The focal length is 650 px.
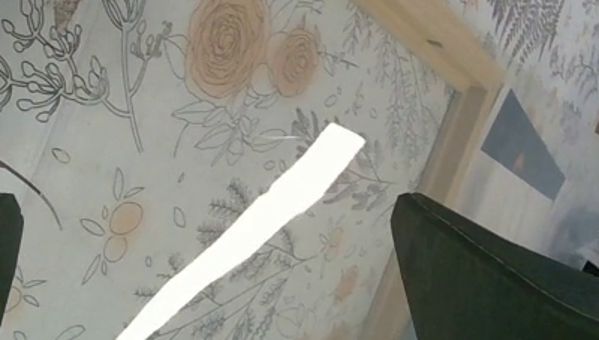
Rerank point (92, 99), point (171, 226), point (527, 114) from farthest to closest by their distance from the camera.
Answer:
point (527, 114) → point (171, 226) → point (92, 99)

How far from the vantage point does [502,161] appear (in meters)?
0.484

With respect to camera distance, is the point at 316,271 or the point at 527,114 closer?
the point at 316,271

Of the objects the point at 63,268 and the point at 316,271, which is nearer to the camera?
the point at 63,268

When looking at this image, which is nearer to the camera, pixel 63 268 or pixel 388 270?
pixel 63 268

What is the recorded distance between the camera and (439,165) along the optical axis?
14.82 inches

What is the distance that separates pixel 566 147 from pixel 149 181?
21.10 inches

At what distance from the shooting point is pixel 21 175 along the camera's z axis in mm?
159

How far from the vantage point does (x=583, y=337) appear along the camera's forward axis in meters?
0.080

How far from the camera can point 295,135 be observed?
25.7cm

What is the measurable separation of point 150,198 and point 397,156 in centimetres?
17.0

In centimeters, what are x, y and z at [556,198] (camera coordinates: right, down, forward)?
(24.9, 2.6, 67.1)

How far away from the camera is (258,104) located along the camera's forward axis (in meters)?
0.231

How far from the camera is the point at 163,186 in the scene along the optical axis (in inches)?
8.07

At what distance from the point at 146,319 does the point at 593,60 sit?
0.538m

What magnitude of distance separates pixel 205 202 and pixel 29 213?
2.82 inches

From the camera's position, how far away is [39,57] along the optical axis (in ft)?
0.499

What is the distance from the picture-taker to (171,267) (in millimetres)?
222

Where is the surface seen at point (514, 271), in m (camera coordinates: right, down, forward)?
(0.031, 0.015, 0.101)

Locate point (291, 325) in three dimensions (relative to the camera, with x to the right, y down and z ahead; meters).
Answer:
(-0.005, 0.072, 0.307)

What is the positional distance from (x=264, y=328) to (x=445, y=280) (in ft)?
0.580

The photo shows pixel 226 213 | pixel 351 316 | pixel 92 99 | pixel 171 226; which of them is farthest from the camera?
pixel 351 316

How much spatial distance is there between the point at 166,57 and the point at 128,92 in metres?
0.017
